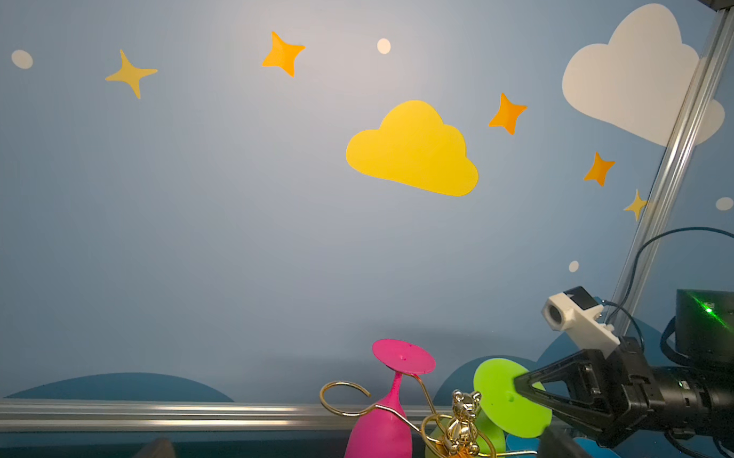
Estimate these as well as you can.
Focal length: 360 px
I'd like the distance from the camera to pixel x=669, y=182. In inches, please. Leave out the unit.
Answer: 31.5
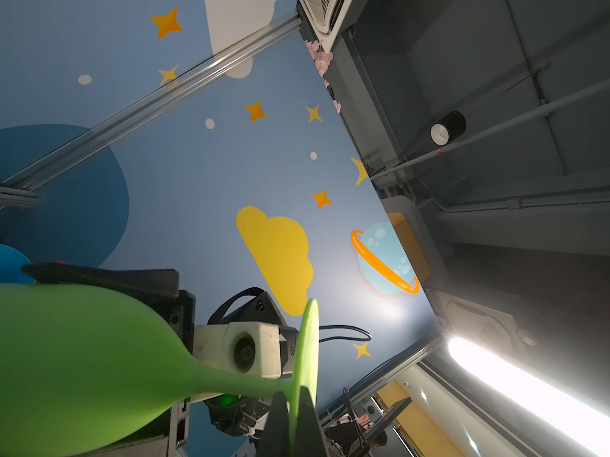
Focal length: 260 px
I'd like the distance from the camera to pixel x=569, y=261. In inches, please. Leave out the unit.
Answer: 90.7
